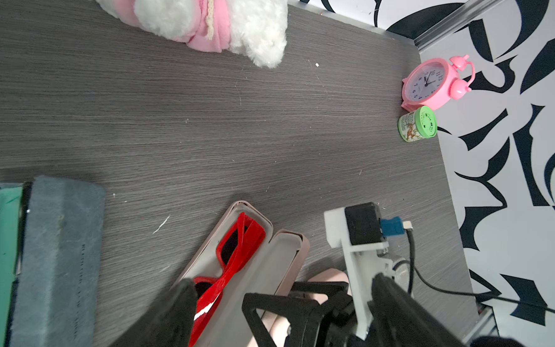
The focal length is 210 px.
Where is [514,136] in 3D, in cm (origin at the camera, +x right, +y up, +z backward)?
(57.3, 8.3, -49.9)

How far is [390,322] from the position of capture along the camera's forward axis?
0.081 metres

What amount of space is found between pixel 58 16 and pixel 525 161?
34.31 inches

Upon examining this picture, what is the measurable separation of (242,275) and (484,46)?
0.761m

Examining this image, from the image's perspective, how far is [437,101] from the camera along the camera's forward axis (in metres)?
0.457

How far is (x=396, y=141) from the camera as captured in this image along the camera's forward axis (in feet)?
1.588

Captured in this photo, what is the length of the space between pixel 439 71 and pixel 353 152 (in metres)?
0.270

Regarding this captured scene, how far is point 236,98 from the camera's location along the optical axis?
312mm

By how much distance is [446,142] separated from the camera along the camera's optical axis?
0.620 meters

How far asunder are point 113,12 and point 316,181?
12.83 inches

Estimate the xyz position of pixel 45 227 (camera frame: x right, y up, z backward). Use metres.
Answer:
(-0.154, -0.033, -0.142)

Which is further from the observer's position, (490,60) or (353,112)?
(490,60)

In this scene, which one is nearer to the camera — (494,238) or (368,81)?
(368,81)

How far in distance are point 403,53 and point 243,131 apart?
20.68 inches

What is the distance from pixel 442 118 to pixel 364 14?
0.368 meters

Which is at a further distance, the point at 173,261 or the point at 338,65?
the point at 338,65

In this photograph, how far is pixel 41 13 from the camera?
22.3 cm

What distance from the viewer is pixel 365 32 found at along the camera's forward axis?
0.492 m

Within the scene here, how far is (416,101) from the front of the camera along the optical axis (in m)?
0.480

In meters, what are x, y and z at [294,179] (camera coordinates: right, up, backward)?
(0.027, -0.008, -0.340)

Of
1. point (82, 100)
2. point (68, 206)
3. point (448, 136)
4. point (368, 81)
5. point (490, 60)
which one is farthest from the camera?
point (448, 136)

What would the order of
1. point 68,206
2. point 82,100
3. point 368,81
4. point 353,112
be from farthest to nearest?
1. point 368,81
2. point 353,112
3. point 82,100
4. point 68,206

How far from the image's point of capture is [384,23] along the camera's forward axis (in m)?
0.545
